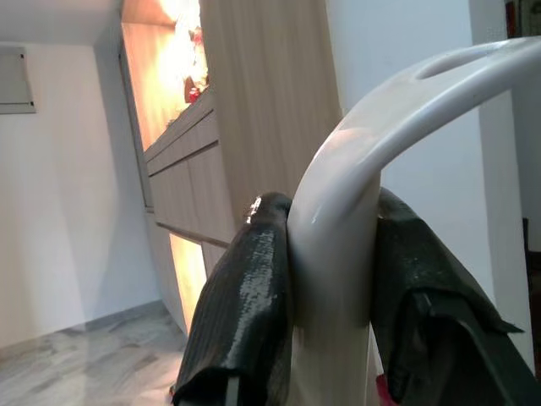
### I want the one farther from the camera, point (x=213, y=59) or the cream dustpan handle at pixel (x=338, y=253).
point (x=213, y=59)

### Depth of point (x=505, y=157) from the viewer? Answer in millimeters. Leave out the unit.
851

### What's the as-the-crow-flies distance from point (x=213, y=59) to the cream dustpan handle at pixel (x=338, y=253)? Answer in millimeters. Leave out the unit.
978

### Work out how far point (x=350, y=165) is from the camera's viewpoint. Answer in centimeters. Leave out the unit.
6.2

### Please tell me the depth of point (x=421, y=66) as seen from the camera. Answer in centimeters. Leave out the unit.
6.7

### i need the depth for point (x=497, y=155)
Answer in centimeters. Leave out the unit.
83.7

